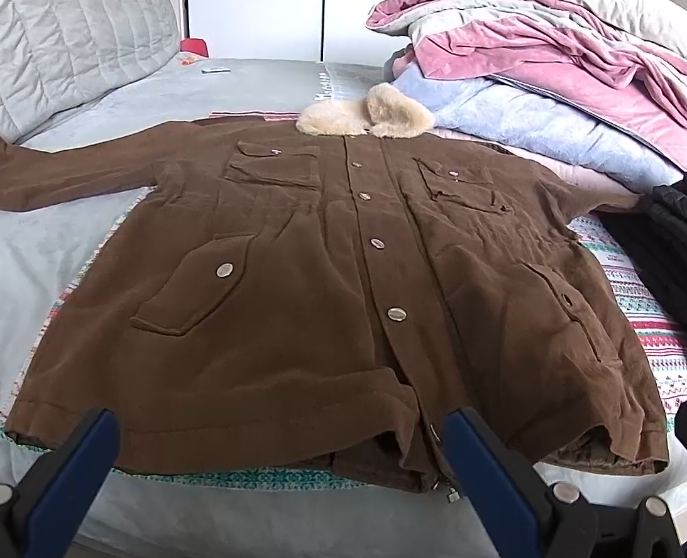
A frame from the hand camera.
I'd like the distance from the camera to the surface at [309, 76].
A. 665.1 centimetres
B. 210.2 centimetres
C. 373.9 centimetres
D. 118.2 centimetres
D.
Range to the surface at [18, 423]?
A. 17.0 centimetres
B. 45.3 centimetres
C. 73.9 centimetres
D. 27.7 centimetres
A.
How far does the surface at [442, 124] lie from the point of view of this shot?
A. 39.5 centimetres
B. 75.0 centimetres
B.
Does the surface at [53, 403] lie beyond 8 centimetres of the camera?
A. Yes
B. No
A.
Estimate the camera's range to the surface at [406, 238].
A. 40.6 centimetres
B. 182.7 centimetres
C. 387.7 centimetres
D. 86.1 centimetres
A.
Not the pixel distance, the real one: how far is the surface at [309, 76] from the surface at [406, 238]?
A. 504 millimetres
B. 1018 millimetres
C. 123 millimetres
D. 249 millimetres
B.
